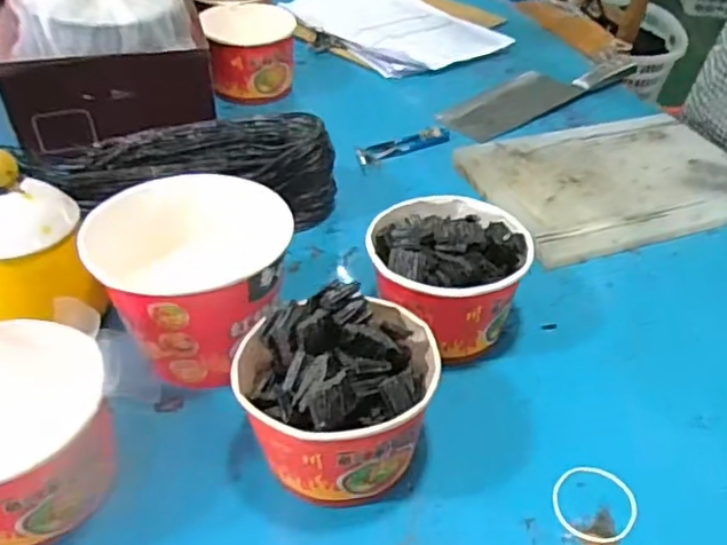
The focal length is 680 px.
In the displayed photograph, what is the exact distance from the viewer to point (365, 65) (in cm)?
89.1

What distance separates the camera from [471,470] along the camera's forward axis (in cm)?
43.5

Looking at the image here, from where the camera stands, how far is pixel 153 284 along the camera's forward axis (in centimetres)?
42.5

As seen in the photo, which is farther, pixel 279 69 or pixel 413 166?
pixel 279 69

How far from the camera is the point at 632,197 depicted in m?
0.66

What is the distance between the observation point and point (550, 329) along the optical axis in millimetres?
542

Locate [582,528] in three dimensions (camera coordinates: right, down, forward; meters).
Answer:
(0.136, 0.159, 0.404)

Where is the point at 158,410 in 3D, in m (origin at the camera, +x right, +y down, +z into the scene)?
(-0.138, 0.095, 0.473)

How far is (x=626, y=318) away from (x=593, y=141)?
0.875 ft

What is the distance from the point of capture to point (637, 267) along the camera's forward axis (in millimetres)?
608

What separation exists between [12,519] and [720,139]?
0.78 metres

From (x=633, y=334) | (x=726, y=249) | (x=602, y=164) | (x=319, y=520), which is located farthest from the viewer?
(x=602, y=164)

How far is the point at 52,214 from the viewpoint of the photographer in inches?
18.83

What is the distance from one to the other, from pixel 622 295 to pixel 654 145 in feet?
0.81

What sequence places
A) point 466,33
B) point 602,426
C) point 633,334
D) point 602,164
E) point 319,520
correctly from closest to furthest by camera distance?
point 319,520, point 602,426, point 633,334, point 602,164, point 466,33

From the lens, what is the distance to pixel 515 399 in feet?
1.59

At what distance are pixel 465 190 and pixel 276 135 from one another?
7.63 inches

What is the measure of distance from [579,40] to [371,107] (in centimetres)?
91.4

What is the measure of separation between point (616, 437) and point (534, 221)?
0.743 feet

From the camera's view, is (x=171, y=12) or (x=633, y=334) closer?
(x=633, y=334)

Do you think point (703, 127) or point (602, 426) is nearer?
point (602, 426)

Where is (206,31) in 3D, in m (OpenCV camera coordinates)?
(-0.165, -0.258, 0.754)

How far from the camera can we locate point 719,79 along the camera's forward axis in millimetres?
756
